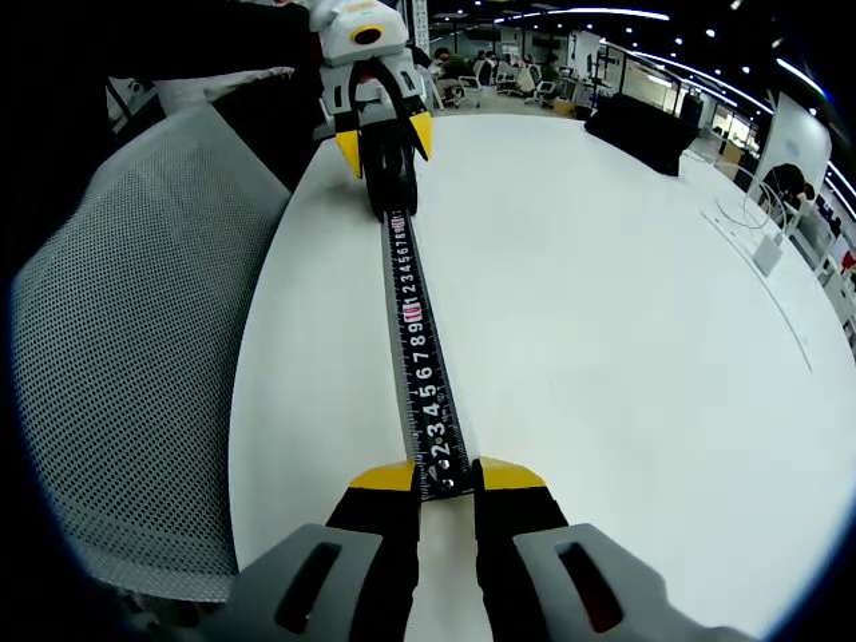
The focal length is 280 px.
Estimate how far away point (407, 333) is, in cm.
16.0
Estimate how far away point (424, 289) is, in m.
0.179
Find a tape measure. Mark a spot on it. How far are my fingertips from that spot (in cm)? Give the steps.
Where the fingertips would meet: at (447, 458), depth ~ 12.5 cm
Tape measure: at (425, 404), depth ~ 13.6 cm
Forward = object depth - fingertip depth = 13.6 - 12.5 = 1.1 cm
Right of the fingertips ~ -1.0 cm
Down from the fingertips ~ -2.5 cm
Straight-line distance = sqrt(forward**2 + right**2 + down**2) = sqrt(1.1**2 + (-1.0)**2 + (-2.5)**2) = 2.9 cm
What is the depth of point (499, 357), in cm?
15.7
